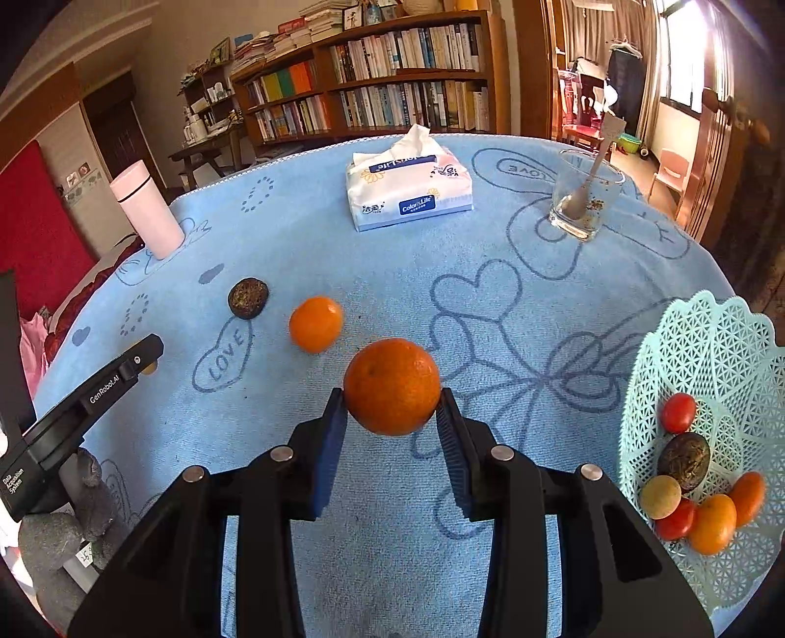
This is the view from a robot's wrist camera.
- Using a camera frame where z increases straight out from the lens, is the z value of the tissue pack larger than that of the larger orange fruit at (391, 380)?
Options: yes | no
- yes
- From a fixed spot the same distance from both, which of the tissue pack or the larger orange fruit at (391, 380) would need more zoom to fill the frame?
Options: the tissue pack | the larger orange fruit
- the larger orange fruit
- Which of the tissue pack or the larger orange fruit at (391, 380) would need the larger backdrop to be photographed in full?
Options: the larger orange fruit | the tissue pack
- the tissue pack
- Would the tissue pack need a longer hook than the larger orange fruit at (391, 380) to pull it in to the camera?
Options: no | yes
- yes
